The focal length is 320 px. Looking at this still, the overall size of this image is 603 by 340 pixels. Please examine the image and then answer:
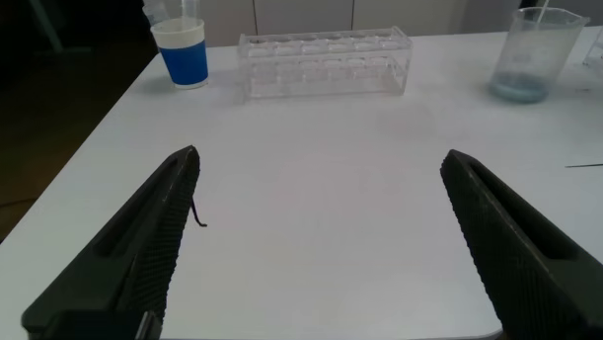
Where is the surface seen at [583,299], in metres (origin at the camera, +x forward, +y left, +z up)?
(0.065, -0.056, -0.026)

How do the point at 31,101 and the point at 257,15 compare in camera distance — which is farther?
the point at 31,101

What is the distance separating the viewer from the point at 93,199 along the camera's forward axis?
320 millimetres

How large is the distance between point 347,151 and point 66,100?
96.27 inches

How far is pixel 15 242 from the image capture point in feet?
0.917

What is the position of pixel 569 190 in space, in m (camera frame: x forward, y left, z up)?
(0.317, -0.261, -0.020)

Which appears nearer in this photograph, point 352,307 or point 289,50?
point 352,307

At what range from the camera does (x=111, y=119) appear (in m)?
0.440

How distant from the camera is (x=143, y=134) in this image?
1.344ft

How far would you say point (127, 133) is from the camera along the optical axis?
16.24 inches

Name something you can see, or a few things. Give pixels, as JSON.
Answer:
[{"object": "beaker", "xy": [533, 52]}]

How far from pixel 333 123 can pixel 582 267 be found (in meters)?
0.356

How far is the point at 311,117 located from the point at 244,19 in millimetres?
1021

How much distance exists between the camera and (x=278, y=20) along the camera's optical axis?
129.1cm

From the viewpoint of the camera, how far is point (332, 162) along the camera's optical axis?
0.357 metres

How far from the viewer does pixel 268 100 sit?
1.541 ft

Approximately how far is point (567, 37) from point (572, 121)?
0.335 ft

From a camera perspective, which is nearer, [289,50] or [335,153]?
[335,153]
